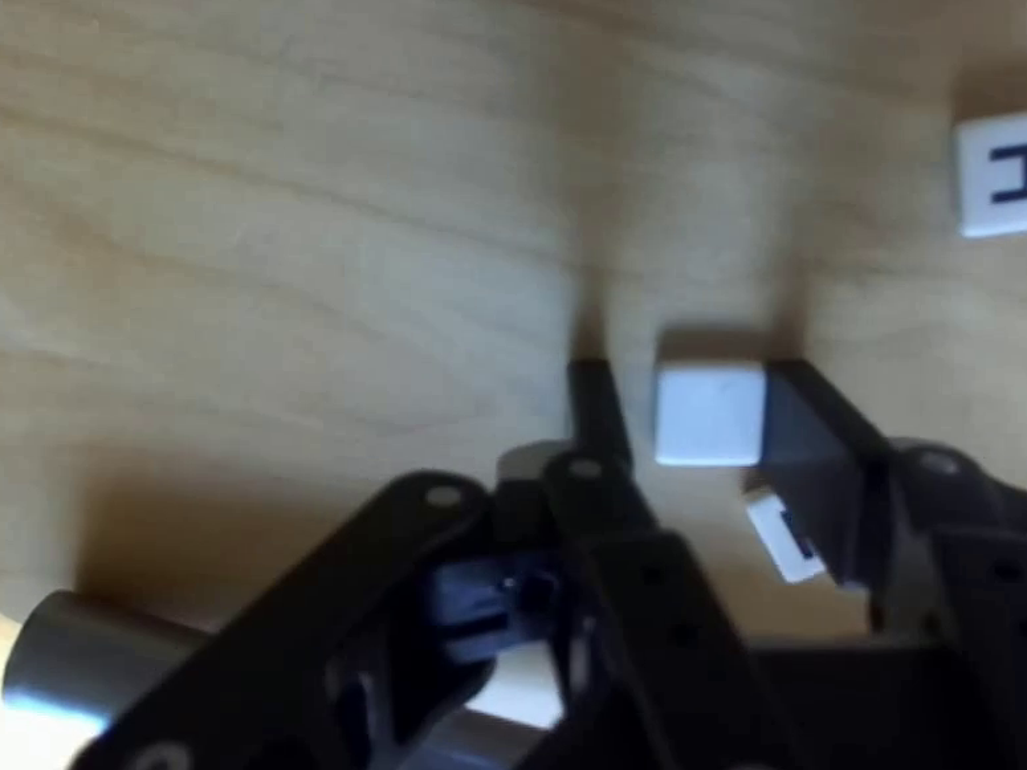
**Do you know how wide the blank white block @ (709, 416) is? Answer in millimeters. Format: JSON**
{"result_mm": 18}

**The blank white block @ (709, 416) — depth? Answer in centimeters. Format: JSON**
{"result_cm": 16.8}

